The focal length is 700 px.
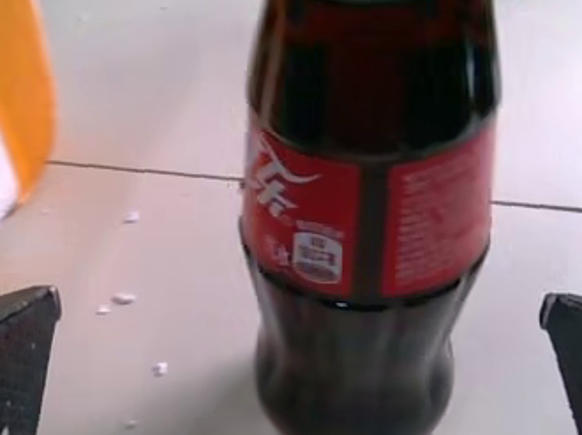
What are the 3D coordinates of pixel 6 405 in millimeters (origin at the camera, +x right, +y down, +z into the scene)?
(-32, 22, 75)

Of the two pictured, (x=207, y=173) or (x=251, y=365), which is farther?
(x=207, y=173)

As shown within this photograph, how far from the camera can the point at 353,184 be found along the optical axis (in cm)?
12.9

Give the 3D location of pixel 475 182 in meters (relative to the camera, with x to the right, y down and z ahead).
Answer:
(0.034, -0.006, 0.139)

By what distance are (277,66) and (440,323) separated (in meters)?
0.071

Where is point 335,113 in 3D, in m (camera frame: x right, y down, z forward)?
(0.007, -0.018, 0.124)

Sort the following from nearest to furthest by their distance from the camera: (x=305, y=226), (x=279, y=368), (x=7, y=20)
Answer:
(x=305, y=226)
(x=279, y=368)
(x=7, y=20)

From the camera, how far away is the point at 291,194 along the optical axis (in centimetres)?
13.5

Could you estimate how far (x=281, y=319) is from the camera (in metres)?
0.163

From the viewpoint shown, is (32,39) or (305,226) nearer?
(305,226)

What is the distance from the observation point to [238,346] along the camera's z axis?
0.218 m

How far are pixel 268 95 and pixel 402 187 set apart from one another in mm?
29

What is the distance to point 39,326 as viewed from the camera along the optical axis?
8.6 centimetres

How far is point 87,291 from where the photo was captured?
0.235 m

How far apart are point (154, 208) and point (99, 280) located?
0.132 ft

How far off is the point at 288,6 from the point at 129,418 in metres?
0.130

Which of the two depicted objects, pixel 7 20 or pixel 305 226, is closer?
pixel 305 226

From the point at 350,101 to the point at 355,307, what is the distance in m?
0.046

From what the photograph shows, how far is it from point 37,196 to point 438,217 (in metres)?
0.191

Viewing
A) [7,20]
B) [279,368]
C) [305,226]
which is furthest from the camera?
[7,20]

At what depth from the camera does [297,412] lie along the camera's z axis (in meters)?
0.185

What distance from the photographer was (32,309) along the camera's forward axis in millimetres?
84

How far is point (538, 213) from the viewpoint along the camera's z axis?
0.851 ft
